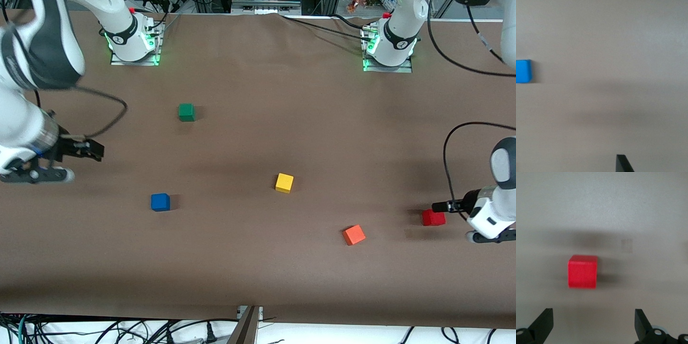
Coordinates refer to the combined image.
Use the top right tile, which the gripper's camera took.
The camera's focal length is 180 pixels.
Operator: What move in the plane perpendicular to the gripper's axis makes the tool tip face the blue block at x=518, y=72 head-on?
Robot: Left by 11.8 centimeters, up by 8.1 centimeters
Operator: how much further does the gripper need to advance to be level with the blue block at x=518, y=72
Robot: 24.1 centimeters
